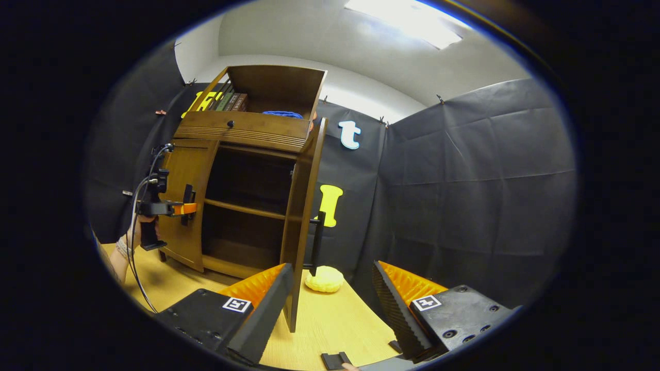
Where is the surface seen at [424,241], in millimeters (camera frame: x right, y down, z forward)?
(501, 321, 752)

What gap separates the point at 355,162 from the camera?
48.22 inches

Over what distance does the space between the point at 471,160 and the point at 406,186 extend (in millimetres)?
468

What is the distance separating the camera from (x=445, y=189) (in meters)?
0.724

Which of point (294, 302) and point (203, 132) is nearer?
point (294, 302)

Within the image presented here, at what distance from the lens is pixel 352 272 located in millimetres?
1172

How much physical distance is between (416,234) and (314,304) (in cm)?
66.9

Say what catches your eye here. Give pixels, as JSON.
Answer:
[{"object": "bright light panel", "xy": [407, 18]}, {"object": "pale wooden floor", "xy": [334, 319]}]

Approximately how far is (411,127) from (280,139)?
1.001m

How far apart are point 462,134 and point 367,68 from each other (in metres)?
1.872

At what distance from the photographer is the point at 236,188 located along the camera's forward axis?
0.775 metres

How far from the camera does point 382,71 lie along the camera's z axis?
1.658 m

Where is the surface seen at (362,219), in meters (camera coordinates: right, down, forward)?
(0.239, 0.260, 1.216)

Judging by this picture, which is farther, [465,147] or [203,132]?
[465,147]

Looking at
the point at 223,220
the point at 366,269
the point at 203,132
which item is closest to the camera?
the point at 203,132

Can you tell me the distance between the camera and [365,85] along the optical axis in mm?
1756

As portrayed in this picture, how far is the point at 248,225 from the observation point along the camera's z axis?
0.832 meters

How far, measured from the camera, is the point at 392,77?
170.4 cm
